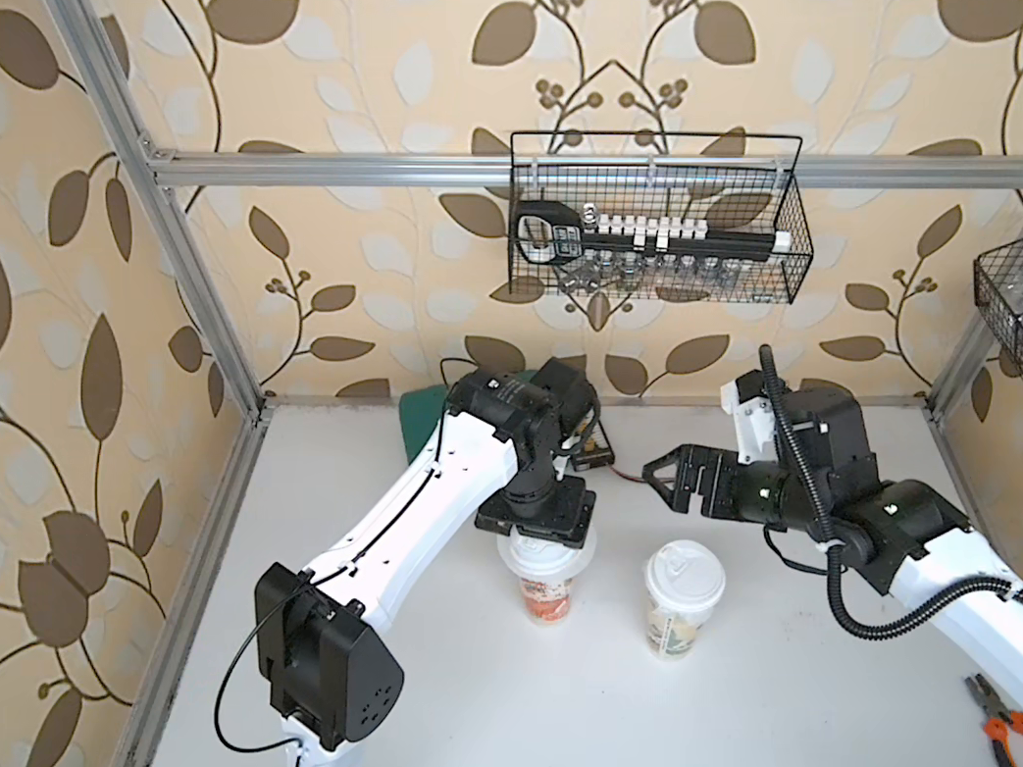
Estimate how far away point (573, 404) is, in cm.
67.9
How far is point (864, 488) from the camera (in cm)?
59.3
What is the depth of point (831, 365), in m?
1.209
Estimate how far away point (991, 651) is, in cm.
49.0
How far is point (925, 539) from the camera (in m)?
0.530
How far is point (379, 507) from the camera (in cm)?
53.8
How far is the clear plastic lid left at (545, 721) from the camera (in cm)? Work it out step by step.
Edges: (508, 721), (582, 721)
True size ~ 9.0 cm
Apparent size = 582 - 508 = 74 px
Focal length ~ 720 px
Depth = focal length * true size / apparent size = 720 * 9.0 / 74 = 87.6 cm
